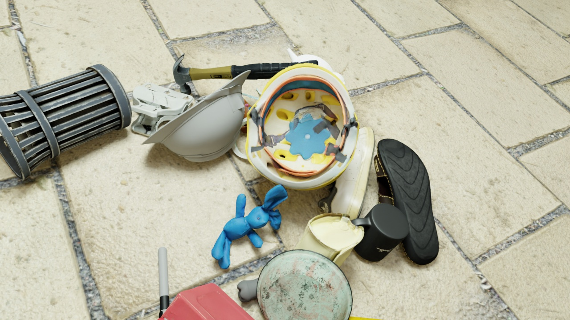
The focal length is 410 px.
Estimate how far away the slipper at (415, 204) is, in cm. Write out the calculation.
Edges: (396, 140), (415, 263)
True size across the view ≈ 25.7 cm
Size in the image = √((415 − 396)² + (263 − 140)²) = 124 px
Distance = focal length × true size ÷ size in the image = 410 × 25.7 ÷ 124 = 85.0 cm
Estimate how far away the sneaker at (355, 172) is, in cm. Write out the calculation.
Edges: (372, 129), (325, 212)
True size across the view ≈ 20.4 cm
Size in the image = √((372 − 325)² + (212 − 129)²) = 95 px
Distance = focal length × true size ÷ size in the image = 410 × 20.4 ÷ 95 = 88.0 cm
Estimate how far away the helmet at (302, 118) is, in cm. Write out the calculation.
Edges: (301, 63), (301, 190)
True size across the view ≈ 24.9 cm
Size in the image = 190 − 63 = 127 px
Distance = focal length × true size ÷ size in the image = 410 × 24.9 ÷ 127 = 80.4 cm
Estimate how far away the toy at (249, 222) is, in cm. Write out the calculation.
Edges: (281, 185), (220, 267)
True size across the view ≈ 18.8 cm
Size in the image = √((281 − 220)² + (267 − 185)²) = 102 px
Distance = focal length × true size ÷ size in the image = 410 × 18.8 ÷ 102 = 75.6 cm
